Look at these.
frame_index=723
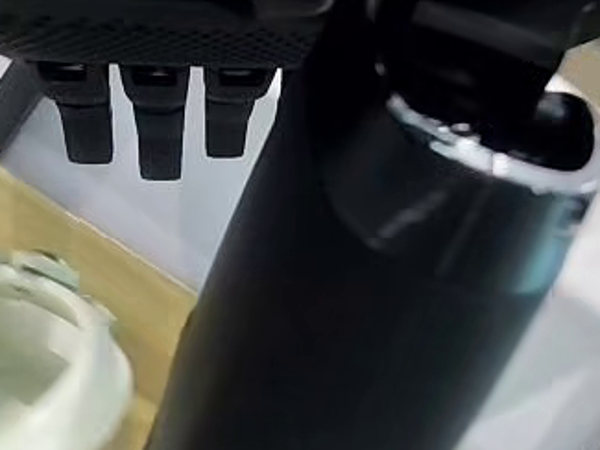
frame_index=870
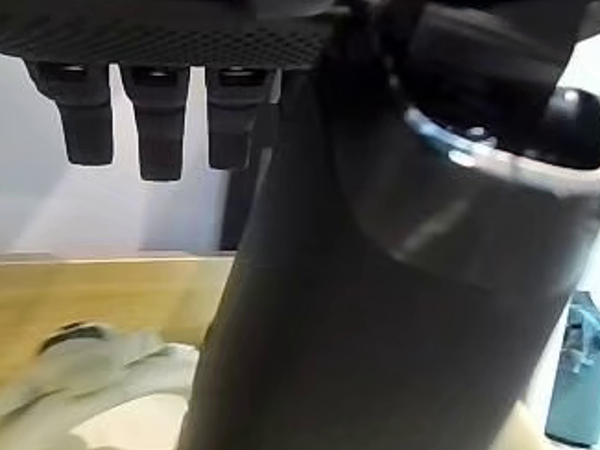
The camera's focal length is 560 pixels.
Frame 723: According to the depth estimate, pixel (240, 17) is 6 centimeters from the camera.
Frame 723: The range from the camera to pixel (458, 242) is 5 centimeters.
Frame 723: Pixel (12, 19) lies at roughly 6 centimeters from the camera.
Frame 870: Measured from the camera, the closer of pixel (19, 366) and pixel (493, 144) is pixel (493, 144).
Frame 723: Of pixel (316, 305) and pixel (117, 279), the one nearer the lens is pixel (316, 305).
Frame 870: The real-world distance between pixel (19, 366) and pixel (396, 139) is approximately 19 centimeters.
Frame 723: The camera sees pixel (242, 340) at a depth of 6 centimeters.
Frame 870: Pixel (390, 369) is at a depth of 7 centimeters.
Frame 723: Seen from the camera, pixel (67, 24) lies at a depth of 6 centimeters.
